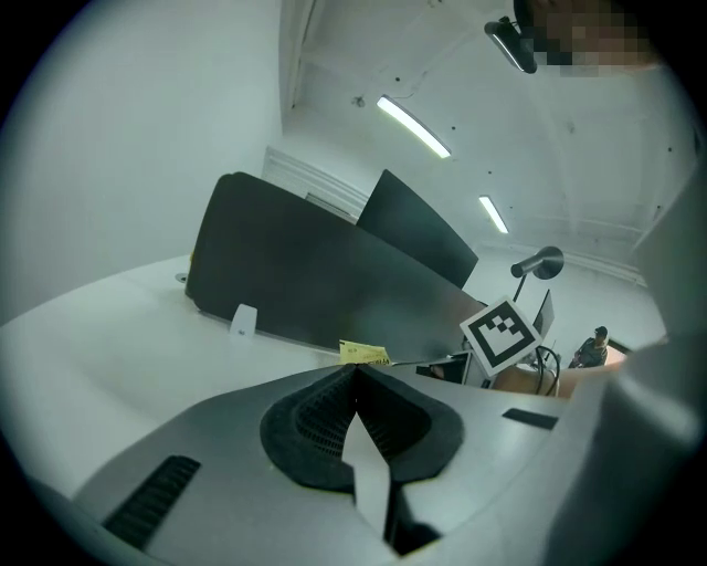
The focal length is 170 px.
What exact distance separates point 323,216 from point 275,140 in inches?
128.44

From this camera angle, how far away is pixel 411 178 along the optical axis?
124.25 inches

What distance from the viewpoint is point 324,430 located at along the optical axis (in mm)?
69

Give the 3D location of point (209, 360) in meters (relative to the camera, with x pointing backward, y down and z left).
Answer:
(-0.171, 0.108, 0.199)

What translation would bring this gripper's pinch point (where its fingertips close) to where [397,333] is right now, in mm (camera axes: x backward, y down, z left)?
(-270, 69, -92)

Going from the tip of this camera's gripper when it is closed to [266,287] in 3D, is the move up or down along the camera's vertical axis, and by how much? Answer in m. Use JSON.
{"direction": "up", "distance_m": 0.043}

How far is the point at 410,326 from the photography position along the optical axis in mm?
388

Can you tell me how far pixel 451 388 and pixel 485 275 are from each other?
4.788 m

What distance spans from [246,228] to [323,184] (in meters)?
3.105

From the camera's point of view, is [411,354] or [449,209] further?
[449,209]

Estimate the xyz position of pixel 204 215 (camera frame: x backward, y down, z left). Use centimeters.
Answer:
(-21.0, -11.1, 25.0)

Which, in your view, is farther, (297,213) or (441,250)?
(441,250)

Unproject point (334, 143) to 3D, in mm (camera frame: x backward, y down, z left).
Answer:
(-2573, -2598, 394)

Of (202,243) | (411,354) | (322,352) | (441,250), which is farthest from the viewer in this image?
(441,250)

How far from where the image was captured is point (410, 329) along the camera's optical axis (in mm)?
391

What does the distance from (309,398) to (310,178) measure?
11.064 ft

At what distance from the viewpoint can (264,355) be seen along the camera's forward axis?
0.793 feet

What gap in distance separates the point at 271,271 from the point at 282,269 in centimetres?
1.8

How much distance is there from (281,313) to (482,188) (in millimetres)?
4103

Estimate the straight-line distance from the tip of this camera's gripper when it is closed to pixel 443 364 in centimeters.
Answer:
12.5

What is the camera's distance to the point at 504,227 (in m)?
2.594

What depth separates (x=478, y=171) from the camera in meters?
2.328

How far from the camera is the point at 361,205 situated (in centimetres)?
309.6

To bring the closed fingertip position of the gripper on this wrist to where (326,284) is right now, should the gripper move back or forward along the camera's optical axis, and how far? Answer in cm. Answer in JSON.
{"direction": "forward", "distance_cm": 18.0}

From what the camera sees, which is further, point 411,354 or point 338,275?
point 411,354

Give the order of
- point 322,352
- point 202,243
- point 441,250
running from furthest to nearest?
point 441,250 > point 322,352 > point 202,243

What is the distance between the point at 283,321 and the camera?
0.931 feet
